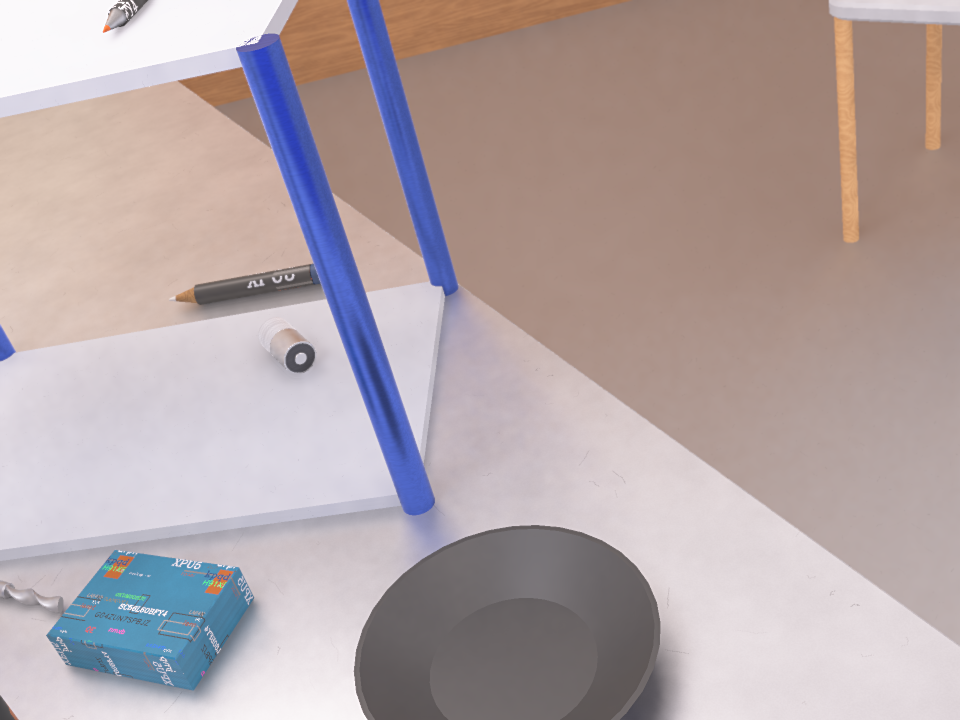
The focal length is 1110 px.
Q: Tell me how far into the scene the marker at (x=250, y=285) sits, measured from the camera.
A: Estimated at 93.8 centimeters.
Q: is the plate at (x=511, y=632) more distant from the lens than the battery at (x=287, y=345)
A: no
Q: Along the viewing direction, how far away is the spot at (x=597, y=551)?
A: Depth: 58.9 centimeters.
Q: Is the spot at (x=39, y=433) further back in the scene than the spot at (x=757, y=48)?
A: no
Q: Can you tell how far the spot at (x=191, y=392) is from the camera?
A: Around 83.0 centimeters.
